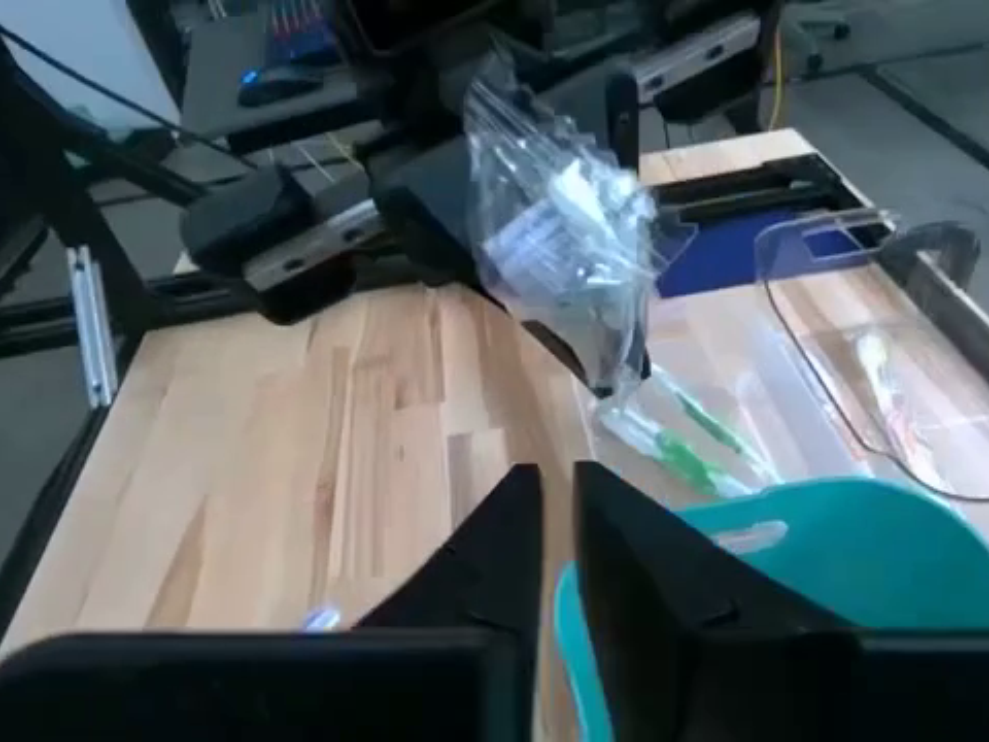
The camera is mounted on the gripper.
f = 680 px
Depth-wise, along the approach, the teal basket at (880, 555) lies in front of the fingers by 17.4 cm.
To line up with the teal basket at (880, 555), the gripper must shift right.
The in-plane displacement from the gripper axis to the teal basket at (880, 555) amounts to 17.1 cm to the right and 14.0 cm down.
